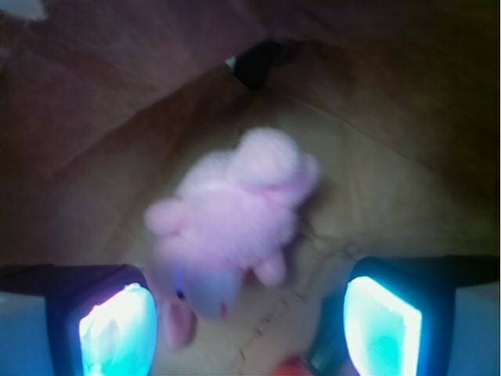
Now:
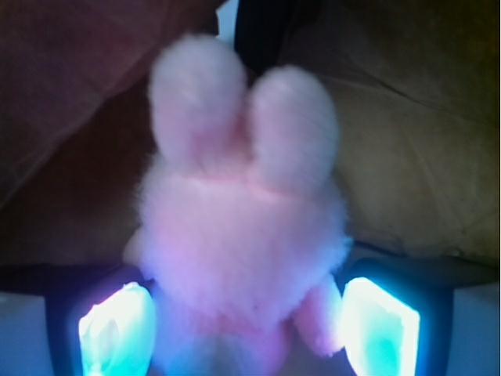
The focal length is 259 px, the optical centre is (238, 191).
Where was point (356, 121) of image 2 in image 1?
[312, 139]
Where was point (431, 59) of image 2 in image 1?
[379, 104]
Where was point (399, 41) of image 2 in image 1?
[356, 86]
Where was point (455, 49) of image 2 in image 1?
[400, 100]
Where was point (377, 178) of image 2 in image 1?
[316, 184]
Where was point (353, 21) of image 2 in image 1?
[323, 66]
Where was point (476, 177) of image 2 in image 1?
[390, 199]
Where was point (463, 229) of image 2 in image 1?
[366, 233]
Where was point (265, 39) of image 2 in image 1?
[258, 66]
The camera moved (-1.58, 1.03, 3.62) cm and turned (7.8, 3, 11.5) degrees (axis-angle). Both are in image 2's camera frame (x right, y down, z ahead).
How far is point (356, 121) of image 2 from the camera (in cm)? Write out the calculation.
In image 1: (312, 139)
Lens distortion: small
Without the rotation = (312, 139) rotated by (-7.8, -3, -11.5) degrees = (288, 163)
Disparity in x = 288 - 356 = -68 px
Pixels from centre = 288 - 238 = 50 px
Depth = (focal length × move right - pixels from centre × move ahead) / disparity = (259 × (-1.58) - 50 × 3.62) / (-68) = (-409.22 - 181) / (-68) = -590.22 / (-68) = 8.7 cm
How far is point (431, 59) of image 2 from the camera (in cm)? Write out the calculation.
In image 1: (379, 104)
Lens distortion: too large to triangulate
Depth by eye ≈ 7.7 cm
